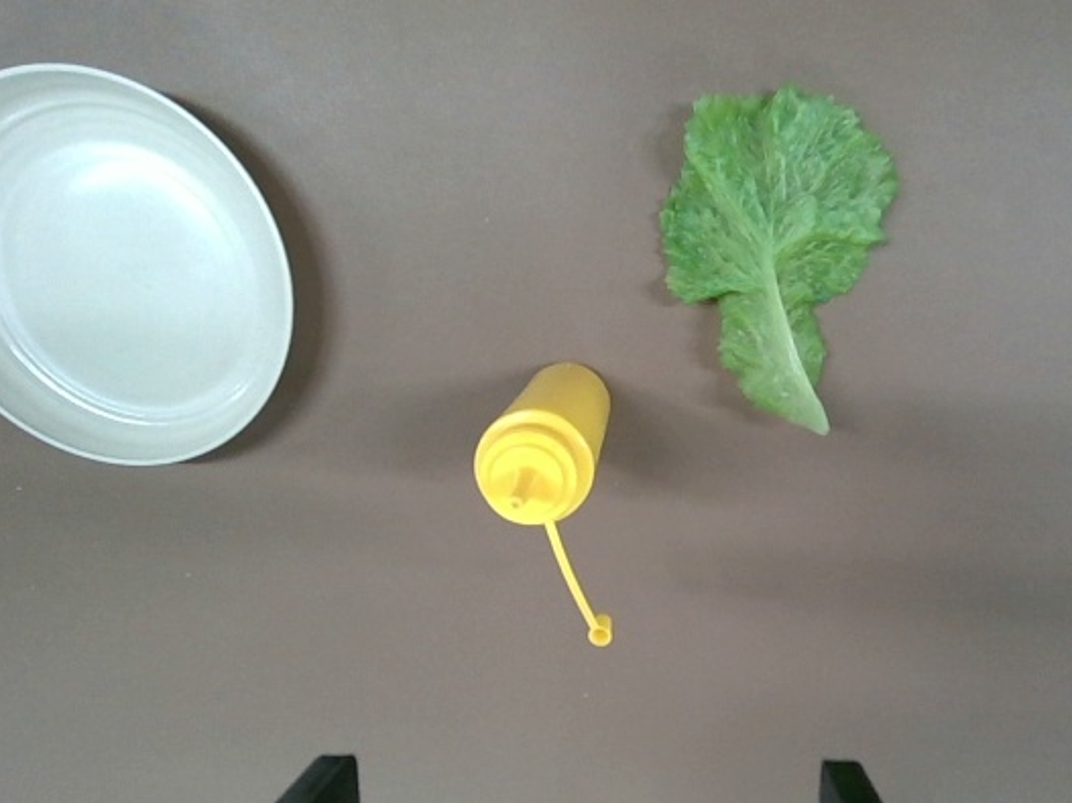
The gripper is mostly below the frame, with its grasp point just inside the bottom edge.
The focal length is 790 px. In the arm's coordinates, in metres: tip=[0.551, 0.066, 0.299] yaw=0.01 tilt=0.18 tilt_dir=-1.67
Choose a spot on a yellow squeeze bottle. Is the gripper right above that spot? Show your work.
Yellow squeeze bottle: at (536, 456)
Spot straight below the gripper: (634, 444)
Error right in the picture ≈ -0.033 m
Error up in the picture ≈ 0.031 m
Picture right, in the arm's axes = (cos(yaw), sin(yaw)) = (cos(0.01), sin(0.01)) = (1.000, 0.010)
Picture up, in the arm's axes = (-sin(yaw), cos(yaw)) = (-0.010, 1.000)
Move = error right · picture right + error up · picture up = -0.033 · (1.000, 0.010) + 0.031 · (-0.010, 1.000) = (-0.033, 0.031) m
New position = tip + move = (0.551, 0.066) + (-0.033, 0.031) = (0.518, 0.097) m
Length of the move = √((-0.033)² + 0.031²) = 0.045 m
Lined up (within 0.02 m)? 0.045 ≥ 0.02, so no
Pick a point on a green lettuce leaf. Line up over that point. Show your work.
Green lettuce leaf: at (771, 214)
Spot straight below the gripper: (634, 444)
Error right in the picture ≈ 0.072 m
Error up in the picture ≈ 0.123 m
Picture right, in the arm's axes = (cos(yaw), sin(yaw)) = (cos(0.01), sin(0.01)) = (1.000, 0.010)
Picture up, in the arm's axes = (-sin(yaw), cos(yaw)) = (-0.010, 1.000)
Move = error right · picture right + error up · picture up = 0.072 · (1.000, 0.010) + 0.123 · (-0.010, 1.000) = (0.071, 0.124) m
New position = tip + move = (0.551, 0.066) + (0.071, 0.124) = (0.622, 0.190) m
Length of the move = √(0.071² + 0.124²) = 0.143 m
Lined up to begin with (within 0.02 m)? 0.143 ≥ 0.02, so no
